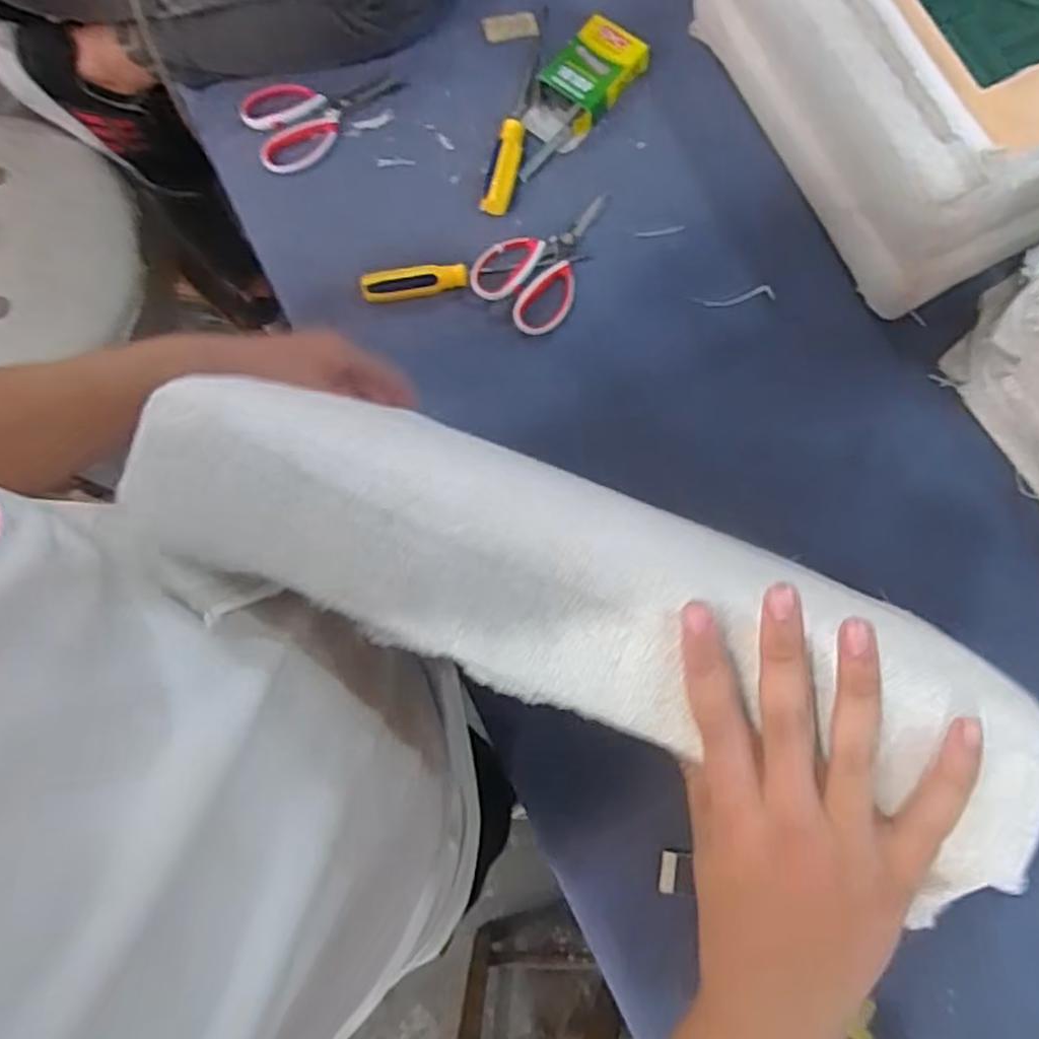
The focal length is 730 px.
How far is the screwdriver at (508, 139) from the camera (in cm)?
84.1
